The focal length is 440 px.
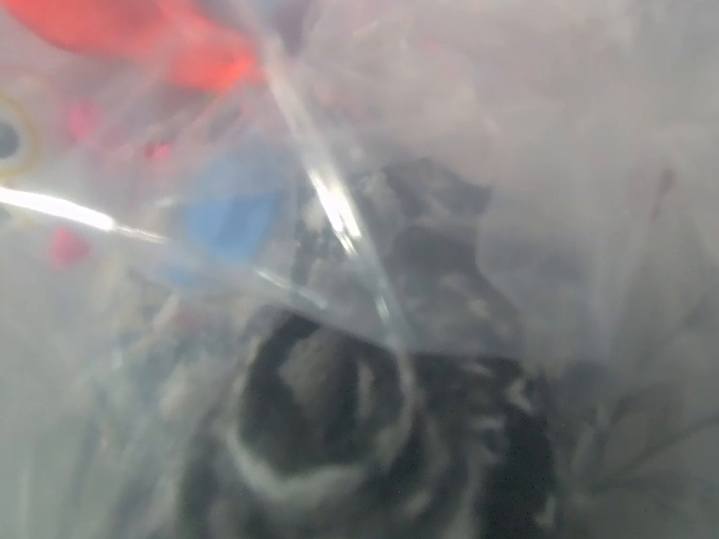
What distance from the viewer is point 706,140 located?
0.086m

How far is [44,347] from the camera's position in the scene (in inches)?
19.32

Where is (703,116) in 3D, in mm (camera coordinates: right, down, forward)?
(76, -31, 88)

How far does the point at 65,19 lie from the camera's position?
1.134 feet

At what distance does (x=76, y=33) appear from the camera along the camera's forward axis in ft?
1.162

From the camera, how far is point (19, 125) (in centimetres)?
35.0

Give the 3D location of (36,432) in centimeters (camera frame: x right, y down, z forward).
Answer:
(-33.6, 16.2, 50.6)

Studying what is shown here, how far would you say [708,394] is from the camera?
7.4 centimetres

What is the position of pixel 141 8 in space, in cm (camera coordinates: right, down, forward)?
(-15.9, -18.1, 35.4)

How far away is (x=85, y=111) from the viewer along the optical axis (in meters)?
0.377

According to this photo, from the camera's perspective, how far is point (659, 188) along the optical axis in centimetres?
9.2

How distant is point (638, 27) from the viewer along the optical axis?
10.8 cm
